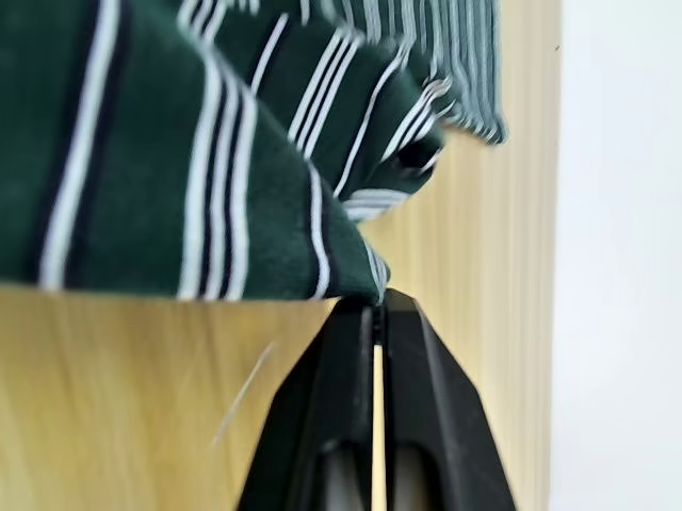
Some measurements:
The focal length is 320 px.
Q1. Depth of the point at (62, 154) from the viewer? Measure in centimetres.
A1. 6.6 centimetres

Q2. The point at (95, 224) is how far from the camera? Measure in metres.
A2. 0.070 metres

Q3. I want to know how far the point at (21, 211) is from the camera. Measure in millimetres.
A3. 62 millimetres

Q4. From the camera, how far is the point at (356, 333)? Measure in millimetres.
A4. 72 millimetres

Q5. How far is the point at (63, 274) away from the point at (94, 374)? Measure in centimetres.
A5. 3.2 centimetres

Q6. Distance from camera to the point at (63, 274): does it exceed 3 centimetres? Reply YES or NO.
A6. YES

